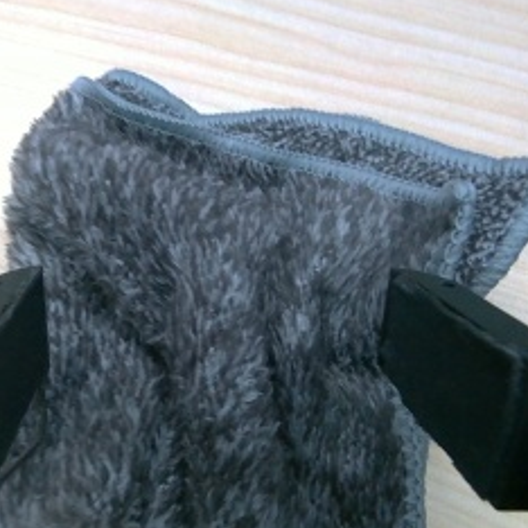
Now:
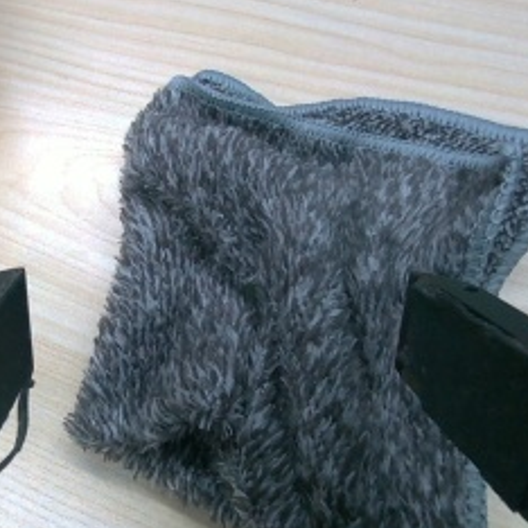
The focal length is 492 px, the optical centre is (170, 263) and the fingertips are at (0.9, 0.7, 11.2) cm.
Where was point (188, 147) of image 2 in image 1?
[82, 174]
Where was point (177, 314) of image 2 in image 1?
[68, 383]
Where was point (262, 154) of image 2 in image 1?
[171, 185]
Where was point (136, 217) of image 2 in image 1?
[22, 259]
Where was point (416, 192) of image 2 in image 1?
[355, 230]
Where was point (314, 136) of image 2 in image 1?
[240, 155]
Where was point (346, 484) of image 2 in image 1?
out of view
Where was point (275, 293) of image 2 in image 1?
[181, 365]
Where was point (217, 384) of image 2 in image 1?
[108, 485]
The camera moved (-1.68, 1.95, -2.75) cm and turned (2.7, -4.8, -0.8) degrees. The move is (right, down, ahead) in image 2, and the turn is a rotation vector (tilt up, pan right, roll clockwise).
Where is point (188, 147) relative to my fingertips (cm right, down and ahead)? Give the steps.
Same point in image 1: (82, 174)
Lens distortion: small
Without the rotation = (82, 174) rotated by (-2.7, 4.8, 0.8) degrees = (126, 198)
Shift in x = 126 − 188 = -62 px
Pixels from centre = 126 − 170 = -44 px
Depth = (focal length × move right − pixels from centre × move ahead) ÷ shift = (492 × (-1.68) − (-44) × (-2.75)) ÷ (-62) = (-826.56 − 121) ÷ (-62) = -947.56 ÷ (-62) = 15.3 cm
Right of the camera = (x − centre x) × depth ÷ focal length = (188 − 170) × 15.3 ÷ 492 = 0.6 cm
Down from the camera = (y − centre y) × depth ÷ focal length = (147 − 263) × 15.3 ÷ 492 = -3.6 cm
Offset = (right, down, depth) − fingertips = (0.6, -3.6, 15.3) − (0.9, 0.7, 11.2) = (-0.3, -4.3, 4.1) cm
Between the fingers? no
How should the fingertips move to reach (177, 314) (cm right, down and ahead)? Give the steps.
Same point in image 1: (68, 383)
Lens distortion: small
Without the rotation = (68, 383) rotated by (-2.7, 4.8, 0.8) degrees = (108, 405)
Shift in y = 405 − 314 = 91 px
Pixels from centre = 405 − 263 = 142 px
Depth = (focal length × move down − pixels from centre × move ahead) ÷ shift = (492 × 1.95 − 142 × (-2.75)) ÷ 91 = (959.4 − (-390.5)) ÷ 91 = 1349.9 ÷ 91 = 14.8 cm
Right of the camera = (x − centre x) × depth ÷ focal length = (177 − 170) × 14.8 ÷ 492 = 0.2 cm
Down from the camera = (y − centre y) × depth ÷ focal length = (314 − 263) × 14.8 ÷ 492 = 1.5 cm
Offset = (right, down, depth) − fingertips = (0.2, 1.5, 14.8) − (0.9, 0.7, 11.2) = (-0.7, 0.8, 3.6) cm
Between the fingers? no
